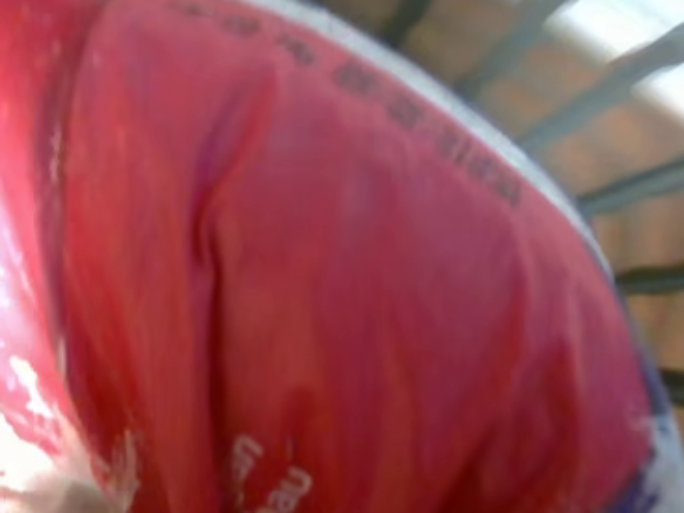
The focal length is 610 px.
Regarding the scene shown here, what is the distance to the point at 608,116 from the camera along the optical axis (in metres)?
0.215

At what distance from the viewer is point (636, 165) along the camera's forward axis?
219mm

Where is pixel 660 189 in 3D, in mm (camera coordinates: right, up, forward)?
(105, 23, 213)

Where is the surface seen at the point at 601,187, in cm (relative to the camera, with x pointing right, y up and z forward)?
(9.6, 2.6, 23.7)

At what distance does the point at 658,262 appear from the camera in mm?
209

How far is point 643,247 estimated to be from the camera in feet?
0.707

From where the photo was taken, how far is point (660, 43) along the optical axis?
185 millimetres

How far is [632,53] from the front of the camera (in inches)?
7.57

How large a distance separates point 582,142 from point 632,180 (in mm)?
21

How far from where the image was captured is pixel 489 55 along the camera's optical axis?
21.6 centimetres

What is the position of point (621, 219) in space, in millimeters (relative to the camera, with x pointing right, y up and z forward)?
(99, 14, 227)

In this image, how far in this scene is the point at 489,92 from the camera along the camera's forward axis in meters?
0.229

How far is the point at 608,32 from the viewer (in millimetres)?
190
